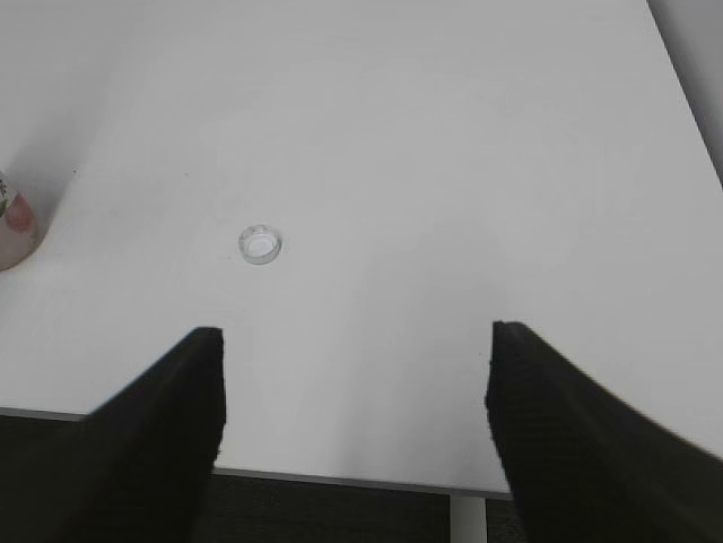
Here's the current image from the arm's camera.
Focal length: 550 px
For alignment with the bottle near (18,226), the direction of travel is left.
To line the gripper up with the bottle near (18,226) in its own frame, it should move 0.237 metres left and 0.076 metres down.
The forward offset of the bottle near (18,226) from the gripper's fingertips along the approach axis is 0.276 metres.
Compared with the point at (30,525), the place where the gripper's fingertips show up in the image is higher.
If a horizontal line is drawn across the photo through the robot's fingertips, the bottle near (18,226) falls above it.
